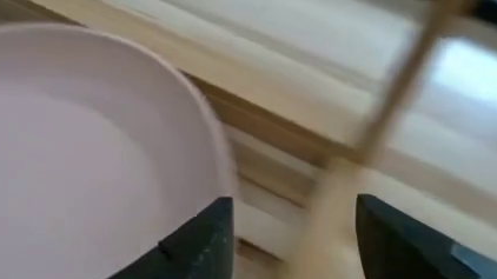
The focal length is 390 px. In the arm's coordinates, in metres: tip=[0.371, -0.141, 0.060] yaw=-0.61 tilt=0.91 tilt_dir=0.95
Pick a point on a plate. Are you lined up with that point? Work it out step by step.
Plate: at (31, 158)
Spot straight below the gripper: (286, 266)
Offset right in the image ≈ -0.119 m
Offset up in the image ≈ 0.048 m
Image right, in the arm's axes = (cos(yaw), sin(yaw)) = (cos(-0.61), sin(-0.61)) = (0.820, -0.573)
Image up, in the arm's axes = (-sin(yaw), cos(yaw)) = (0.573, 0.820)
Move = offset right × image right + offset up × image up = -0.119 × (0.820, -0.573) + 0.048 × (0.573, 0.820) = (-0.070, 0.108) m
Goal = tip + move = (0.371, -0.141) + (-0.070, 0.108) = (0.301, -0.033) m
Distance to move = √((-0.070)² + 0.108²) = 0.129 m
Lined up (within 0.02 m)? 0.129 ≥ 0.02, so no
